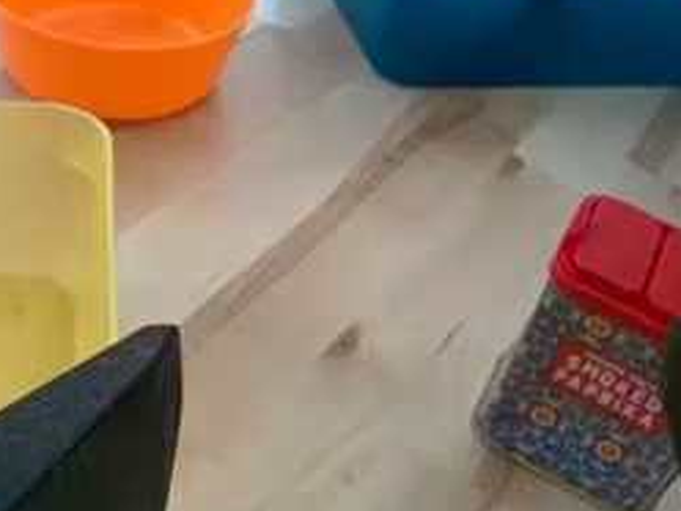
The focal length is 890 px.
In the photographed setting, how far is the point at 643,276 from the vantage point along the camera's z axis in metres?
0.252

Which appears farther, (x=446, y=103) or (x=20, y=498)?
(x=446, y=103)

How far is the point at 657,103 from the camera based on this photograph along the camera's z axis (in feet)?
1.600

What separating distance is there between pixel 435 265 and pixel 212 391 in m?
0.109

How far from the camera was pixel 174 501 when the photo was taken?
0.861 ft

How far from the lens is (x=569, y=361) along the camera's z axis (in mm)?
270

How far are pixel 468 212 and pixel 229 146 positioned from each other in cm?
10.7

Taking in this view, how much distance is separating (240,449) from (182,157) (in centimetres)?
14.0

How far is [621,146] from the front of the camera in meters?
0.448

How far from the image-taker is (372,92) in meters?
0.435

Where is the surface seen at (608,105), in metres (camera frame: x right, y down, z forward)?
(0.144, -0.081, 0.474)

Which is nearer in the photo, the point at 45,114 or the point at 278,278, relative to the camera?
the point at 45,114

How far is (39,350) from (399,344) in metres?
0.123

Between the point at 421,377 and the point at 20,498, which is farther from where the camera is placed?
the point at 421,377

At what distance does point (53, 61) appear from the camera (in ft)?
1.138

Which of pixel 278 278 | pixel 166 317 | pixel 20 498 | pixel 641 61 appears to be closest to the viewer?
pixel 20 498

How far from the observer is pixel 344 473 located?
0.281 meters

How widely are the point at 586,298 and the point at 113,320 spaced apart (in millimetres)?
130

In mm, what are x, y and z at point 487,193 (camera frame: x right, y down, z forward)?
(66, -28, 398)

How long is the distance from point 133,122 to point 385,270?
127mm

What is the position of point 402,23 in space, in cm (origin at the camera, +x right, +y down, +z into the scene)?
(3.0, -11.1, 42.1)

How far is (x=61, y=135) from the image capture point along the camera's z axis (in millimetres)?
271

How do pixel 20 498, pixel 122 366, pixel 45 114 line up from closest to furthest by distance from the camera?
pixel 20 498
pixel 122 366
pixel 45 114
